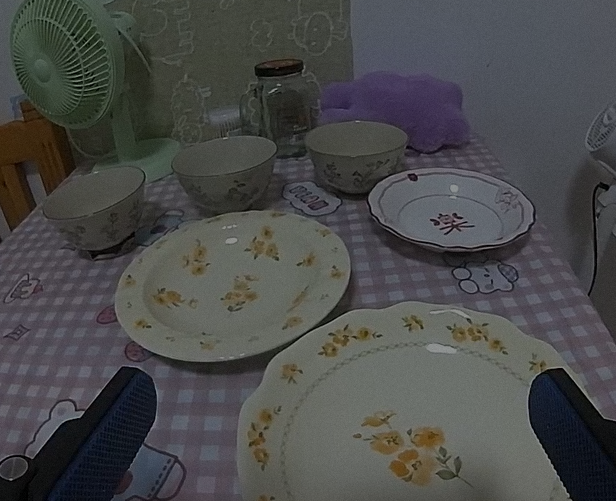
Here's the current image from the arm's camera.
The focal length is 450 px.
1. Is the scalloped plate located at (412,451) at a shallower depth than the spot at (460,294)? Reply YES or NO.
YES.
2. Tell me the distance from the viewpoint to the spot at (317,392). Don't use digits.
Twenty-nine centimetres.
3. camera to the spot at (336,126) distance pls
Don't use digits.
Fifty-seven centimetres.
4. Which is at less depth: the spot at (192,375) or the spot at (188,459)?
The spot at (188,459).
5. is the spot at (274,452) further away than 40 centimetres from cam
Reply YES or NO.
NO.
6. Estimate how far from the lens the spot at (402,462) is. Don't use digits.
Twenty-five centimetres.
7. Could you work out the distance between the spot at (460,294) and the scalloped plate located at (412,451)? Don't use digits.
Seventeen centimetres.
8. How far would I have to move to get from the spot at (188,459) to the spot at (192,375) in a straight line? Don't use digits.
Eight centimetres.
